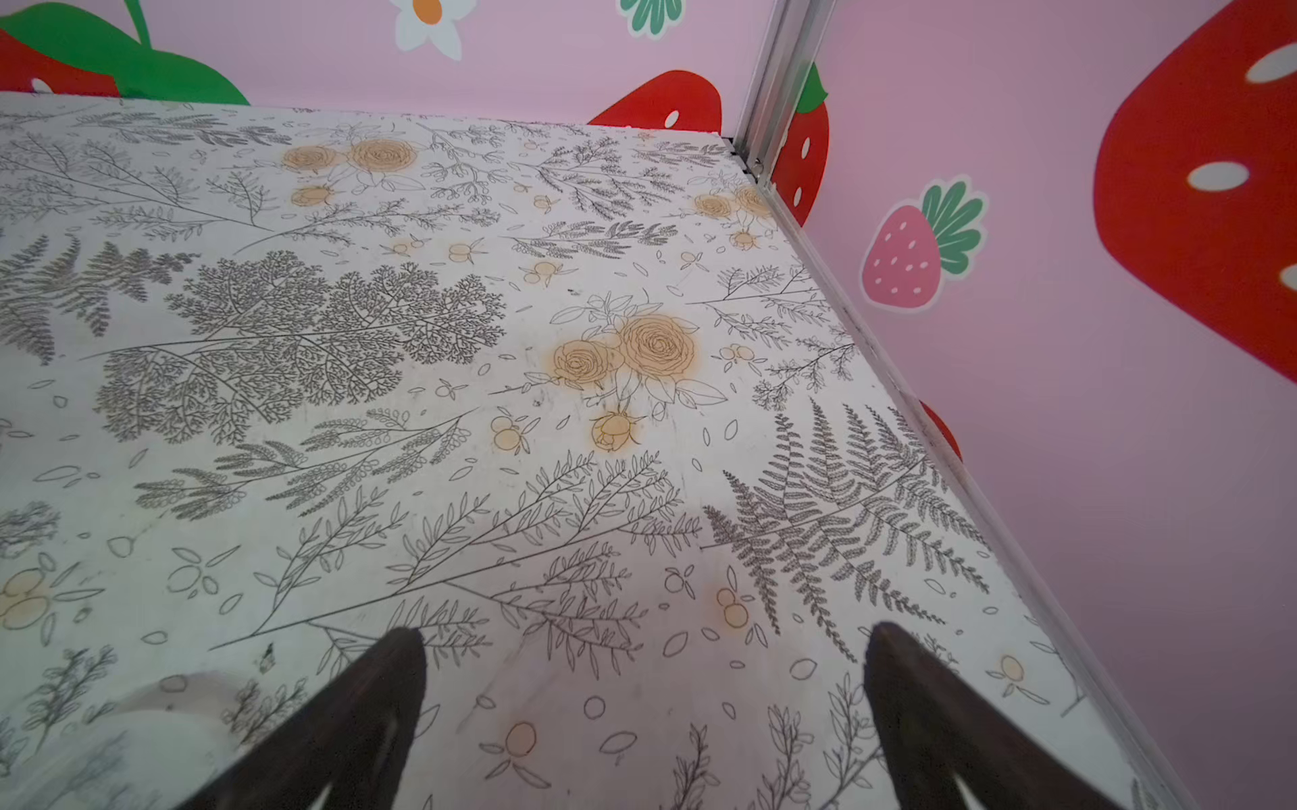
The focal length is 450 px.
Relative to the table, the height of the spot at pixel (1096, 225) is 3.5 in.
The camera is 6.6 in above the table.
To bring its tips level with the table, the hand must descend 2.5 in.
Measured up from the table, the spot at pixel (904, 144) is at 2.3 in.
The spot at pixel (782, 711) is 0.0 in above the table.
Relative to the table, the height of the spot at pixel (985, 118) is 3.7 in.
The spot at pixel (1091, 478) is 0.7 in above the table.
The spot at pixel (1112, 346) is 2.3 in above the table.
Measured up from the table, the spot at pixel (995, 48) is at 4.6 in.
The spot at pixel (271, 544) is 0.0 in above the table.
